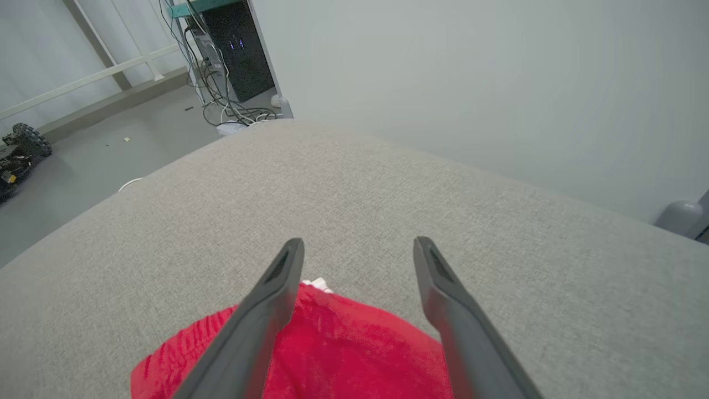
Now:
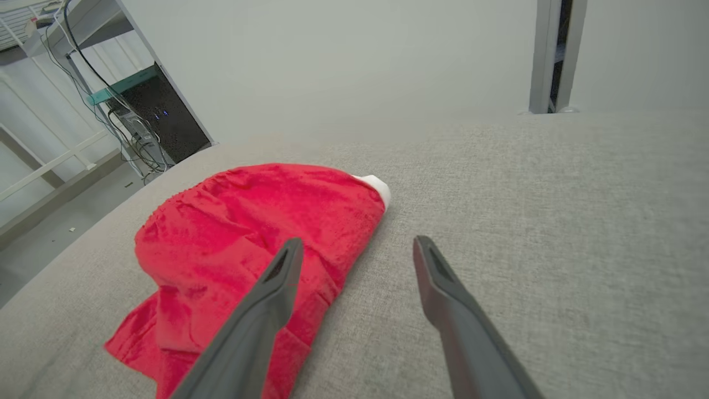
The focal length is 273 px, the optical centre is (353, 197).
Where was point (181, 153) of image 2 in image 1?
[245, 91]
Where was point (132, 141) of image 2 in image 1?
[201, 63]
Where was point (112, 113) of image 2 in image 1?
[188, 30]
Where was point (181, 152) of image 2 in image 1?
[245, 89]
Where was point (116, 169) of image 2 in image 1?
[181, 88]
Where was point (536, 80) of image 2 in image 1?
out of view
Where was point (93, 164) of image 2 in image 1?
[161, 76]
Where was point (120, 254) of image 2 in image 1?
[129, 279]
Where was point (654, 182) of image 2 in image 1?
out of view
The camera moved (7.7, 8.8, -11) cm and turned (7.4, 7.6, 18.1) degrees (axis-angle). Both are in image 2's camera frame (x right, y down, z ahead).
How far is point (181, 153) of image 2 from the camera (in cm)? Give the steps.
Match in image 1: (245, 91)
Lens distortion: small
Without the rotation = (245, 91) rotated by (-7.4, -7.6, -18.1) degrees = (182, 169)
Shift in y = 169 - 153 = 16 px
Pixels from centre = 169 - 197 = -28 px
Depth = (focal length * move down - pixels from centre * move ahead) / shift = (273 * 8.8 - (-28) * (-11)) / 16 = (2402.4 - 308) / 16 = 2094.4 / 16 = 130.9 cm
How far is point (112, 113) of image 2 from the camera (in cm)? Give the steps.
Match in image 1: (188, 30)
Lens distortion: too large to triangulate
Depth: about 112.4 cm
